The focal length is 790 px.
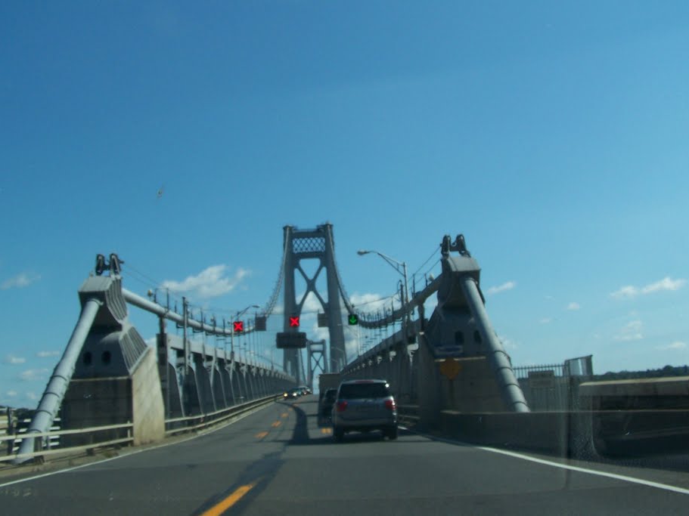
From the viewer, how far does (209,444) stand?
26.2 meters

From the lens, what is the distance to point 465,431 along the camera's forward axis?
22321 millimetres

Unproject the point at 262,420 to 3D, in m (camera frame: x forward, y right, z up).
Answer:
(48.71, -5.06, -10.00)

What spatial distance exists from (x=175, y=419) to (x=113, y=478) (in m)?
19.0

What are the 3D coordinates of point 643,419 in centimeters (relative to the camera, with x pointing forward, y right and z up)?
(1260, 481, -260)

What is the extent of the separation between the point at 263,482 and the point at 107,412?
19567mm

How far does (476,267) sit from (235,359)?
40777 mm

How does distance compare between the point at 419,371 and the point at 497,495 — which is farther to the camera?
the point at 419,371

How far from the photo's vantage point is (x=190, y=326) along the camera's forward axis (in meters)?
65.4

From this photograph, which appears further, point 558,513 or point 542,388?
point 542,388

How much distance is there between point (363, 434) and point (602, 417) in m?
14.8

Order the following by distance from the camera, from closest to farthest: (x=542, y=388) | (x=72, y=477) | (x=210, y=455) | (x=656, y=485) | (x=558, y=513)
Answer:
(x=558, y=513), (x=656, y=485), (x=72, y=477), (x=210, y=455), (x=542, y=388)

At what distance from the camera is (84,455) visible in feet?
73.8

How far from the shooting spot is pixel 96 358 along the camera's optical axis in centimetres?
3254

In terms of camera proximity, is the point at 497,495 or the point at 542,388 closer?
the point at 497,495

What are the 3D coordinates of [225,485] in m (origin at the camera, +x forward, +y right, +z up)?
(12.16, -1.83, -3.49)

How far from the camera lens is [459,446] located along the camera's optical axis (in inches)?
761

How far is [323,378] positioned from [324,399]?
112 ft

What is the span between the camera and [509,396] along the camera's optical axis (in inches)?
1085

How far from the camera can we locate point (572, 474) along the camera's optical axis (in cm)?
1183

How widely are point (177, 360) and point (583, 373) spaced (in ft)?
93.4

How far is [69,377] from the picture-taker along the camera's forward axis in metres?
30.4

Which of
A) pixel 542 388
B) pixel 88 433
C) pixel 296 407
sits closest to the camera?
pixel 542 388
